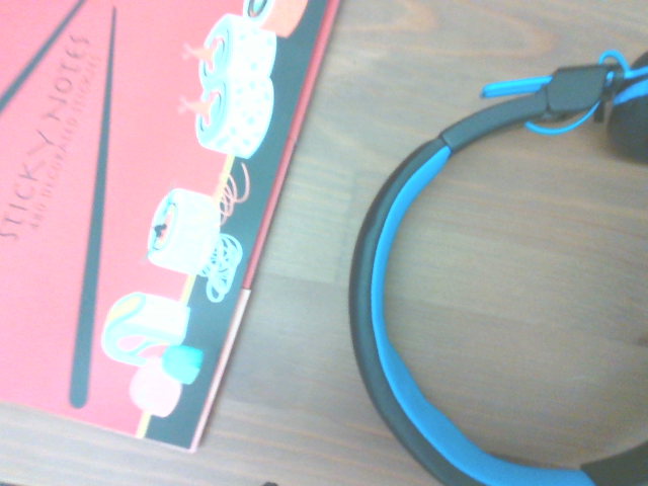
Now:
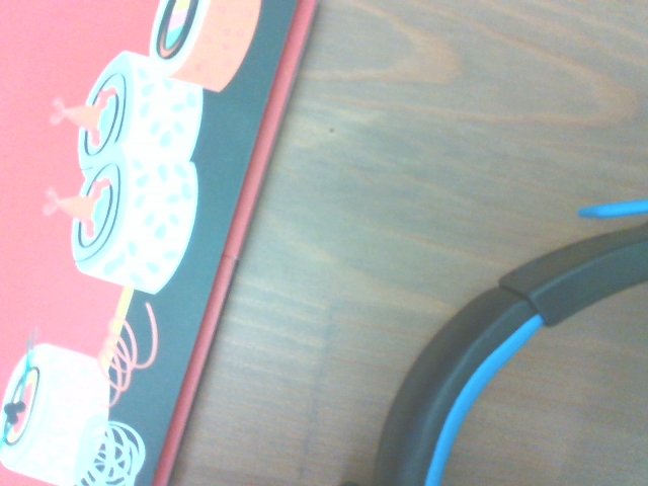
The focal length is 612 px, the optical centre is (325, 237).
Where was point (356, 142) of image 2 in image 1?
[371, 70]
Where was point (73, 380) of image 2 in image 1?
[197, 210]
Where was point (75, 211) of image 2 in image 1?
[197, 109]
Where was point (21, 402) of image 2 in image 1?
[165, 224]
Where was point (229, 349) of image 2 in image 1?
[291, 199]
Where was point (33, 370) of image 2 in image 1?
[172, 204]
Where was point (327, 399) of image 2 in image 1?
[353, 230]
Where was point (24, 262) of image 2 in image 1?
[168, 140]
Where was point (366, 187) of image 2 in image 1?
[377, 98]
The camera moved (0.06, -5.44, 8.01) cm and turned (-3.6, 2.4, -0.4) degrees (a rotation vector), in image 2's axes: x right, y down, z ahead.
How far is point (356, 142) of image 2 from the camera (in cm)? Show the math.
In image 1: (371, 70)
Lens distortion: small
With the camera's turn undone = (371, 70) rotated by (3.6, -2.4, 0.4) degrees = (347, 29)
Shift in y = 29 − 142 = -113 px
Pixels from centre = 29 − 237 = -208 px
Depth = (focal length × move down − pixels from centre × move ahead) ÷ shift = (612 × (-5.44) − (-208) × 8.01) ÷ (-113) = (-3329.28 − (-1666.08)) ÷ (-113) = -1663.2 ÷ (-113) = 14.7 cm
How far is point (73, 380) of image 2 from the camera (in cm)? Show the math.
In image 1: (197, 210)
Lens distortion: small
With the camera's turn undone = (197, 210) rotated by (3.6, -2.4, 0.4) degrees = (170, 170)
Shift in y = 170 − 380 = -210 px
Pixels from centre = 170 − 237 = -67 px
Depth = (focal length × move down − pixels from centre × move ahead) ÷ shift = (612 × (-5.44) − (-67) × 8.01) ÷ (-210) = (-3329.28 − (-536.67)) ÷ (-210) = -2792.61 ÷ (-210) = 13.3 cm
